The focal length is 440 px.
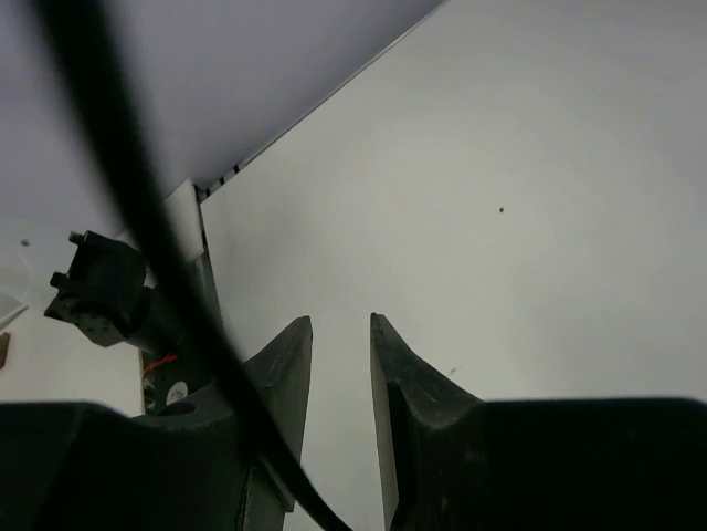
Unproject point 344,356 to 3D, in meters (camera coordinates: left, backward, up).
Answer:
(0.010, -0.368, -0.074)

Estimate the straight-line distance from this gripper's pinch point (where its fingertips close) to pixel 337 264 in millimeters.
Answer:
279

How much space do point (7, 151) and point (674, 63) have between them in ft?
2.518

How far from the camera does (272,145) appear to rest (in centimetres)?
64.1

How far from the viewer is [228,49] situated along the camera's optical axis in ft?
1.903

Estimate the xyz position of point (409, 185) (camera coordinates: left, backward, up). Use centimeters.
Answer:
(-5.3, -43.0, 8.2)

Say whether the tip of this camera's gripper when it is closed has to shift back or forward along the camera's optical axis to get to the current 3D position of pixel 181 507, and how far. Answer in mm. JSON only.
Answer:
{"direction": "back", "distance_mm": 99}

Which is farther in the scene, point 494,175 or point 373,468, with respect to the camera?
point 494,175

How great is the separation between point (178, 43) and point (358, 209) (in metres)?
0.346

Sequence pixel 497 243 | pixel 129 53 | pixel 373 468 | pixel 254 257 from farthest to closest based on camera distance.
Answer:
1. pixel 129 53
2. pixel 254 257
3. pixel 497 243
4. pixel 373 468

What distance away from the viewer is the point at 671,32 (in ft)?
1.186

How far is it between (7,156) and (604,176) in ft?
2.365

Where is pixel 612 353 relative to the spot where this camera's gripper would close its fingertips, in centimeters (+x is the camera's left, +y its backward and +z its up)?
(-16.2, -11.5, -3.2)

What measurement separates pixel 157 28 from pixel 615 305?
591 mm

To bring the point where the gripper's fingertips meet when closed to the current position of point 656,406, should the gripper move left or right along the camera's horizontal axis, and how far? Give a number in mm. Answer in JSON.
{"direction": "right", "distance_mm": 28}

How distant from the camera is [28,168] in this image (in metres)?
0.609

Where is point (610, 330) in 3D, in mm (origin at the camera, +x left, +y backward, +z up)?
(-160, -271, -38)

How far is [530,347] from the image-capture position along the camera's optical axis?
11.50 inches

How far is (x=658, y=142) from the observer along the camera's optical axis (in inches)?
12.50

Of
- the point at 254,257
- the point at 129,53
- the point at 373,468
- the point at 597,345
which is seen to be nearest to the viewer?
the point at 597,345

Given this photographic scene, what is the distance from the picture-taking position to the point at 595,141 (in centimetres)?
34.6

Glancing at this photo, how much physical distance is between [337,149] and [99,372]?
1.337ft

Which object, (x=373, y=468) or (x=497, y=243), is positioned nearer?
(x=373, y=468)

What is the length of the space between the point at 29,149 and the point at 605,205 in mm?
699

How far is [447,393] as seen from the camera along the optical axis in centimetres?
8.1

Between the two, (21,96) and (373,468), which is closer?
(373,468)

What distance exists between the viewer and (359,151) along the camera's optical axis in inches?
19.67
